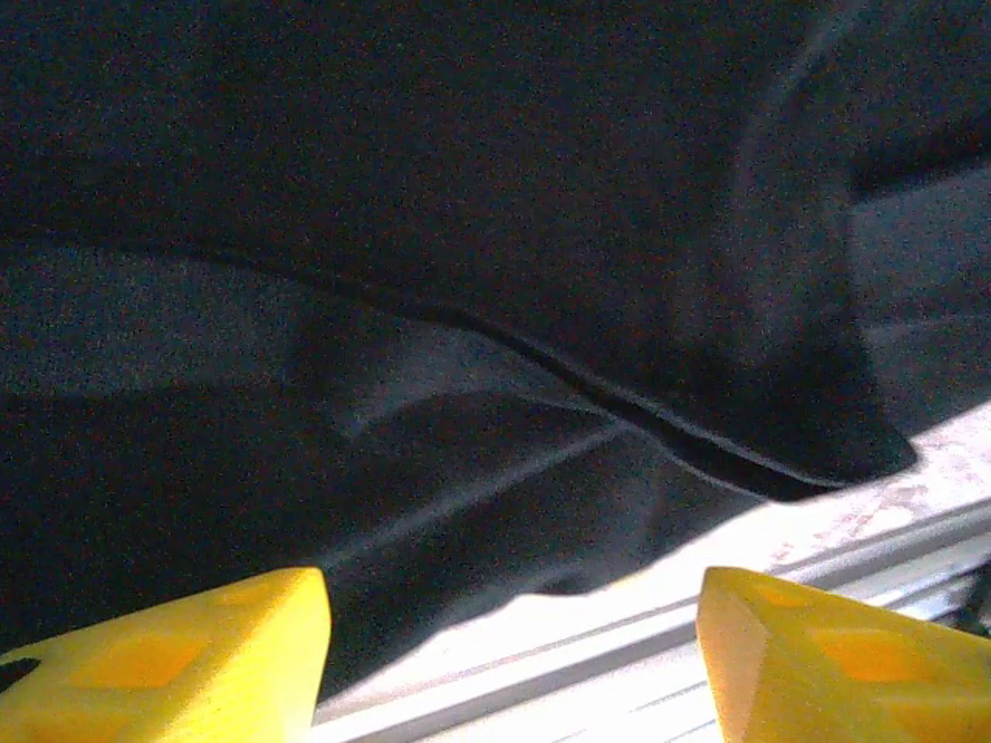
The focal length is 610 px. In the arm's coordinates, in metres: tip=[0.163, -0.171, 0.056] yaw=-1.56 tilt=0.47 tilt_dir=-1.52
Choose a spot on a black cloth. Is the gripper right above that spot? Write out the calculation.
Black cloth: at (449, 308)
Going straight down, the gripper lands at: (426, 474)
Error right in the picture ≈ 0.007 m
Error up in the picture ≈ 0.034 m
Picture right, in the arm's axes = (cos(yaw), sin(yaw)) = (cos(-1.56), sin(-1.56)) = (0.011, -1.000)
Picture up, in the arm's axes = (-sin(yaw), cos(yaw)) = (1.000, 0.011)
Move = error right · picture right + error up · picture up = 0.007 · (0.011, -1.000) + 0.034 · (1.000, 0.011) = (0.034, -0.007) m
New position = tip + move = (0.163, -0.171) + (0.034, -0.007) = (0.197, -0.178) m
Distance to move = √(0.034² + (-0.007)²) = 0.035 m
Lined up (within 0.02 m)? 0.035 ≥ 0.02, so no
